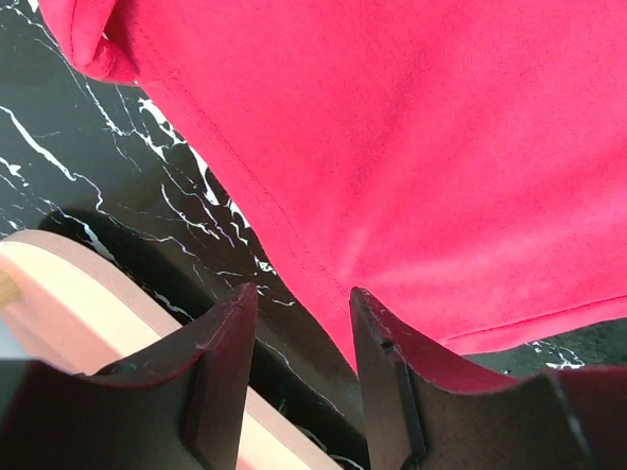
> Now determine: the point at 597,15 or the spot at 413,142, which is farther from the camera?
The spot at 413,142
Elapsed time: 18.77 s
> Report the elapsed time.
The elapsed time is 18.77 s.
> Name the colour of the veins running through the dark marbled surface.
The veins are white.
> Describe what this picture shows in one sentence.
A black two-fingered gripper is held above a bright red cloth lying on a black marbled surface with white veins, next to a pale object with a curved rim.
> Is it the case that the point at 171,67 lies farther from the camera than the point at 591,53?
Yes
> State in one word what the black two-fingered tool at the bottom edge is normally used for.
Gripping
